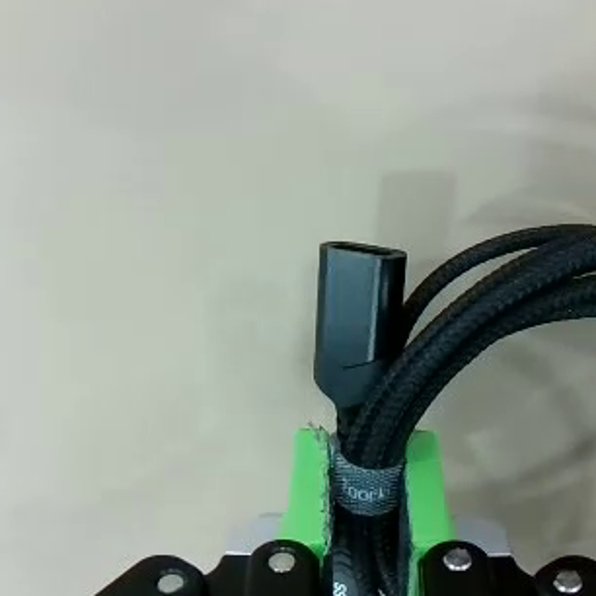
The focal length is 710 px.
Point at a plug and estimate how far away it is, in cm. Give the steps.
Pixel: (359, 304)
Edge pixels: (350, 418), (364, 245)
Span in pixels = √((364 - 350)² + (418 - 245)²) = 174 px
Physical span ≈ 3.4 cm
Depth = focal length · physical span / span in pixels = 710 · 3.4 / 174 = 13.9 cm
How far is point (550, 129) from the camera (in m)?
0.159
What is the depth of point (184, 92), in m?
0.171
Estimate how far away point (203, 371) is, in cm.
18.7
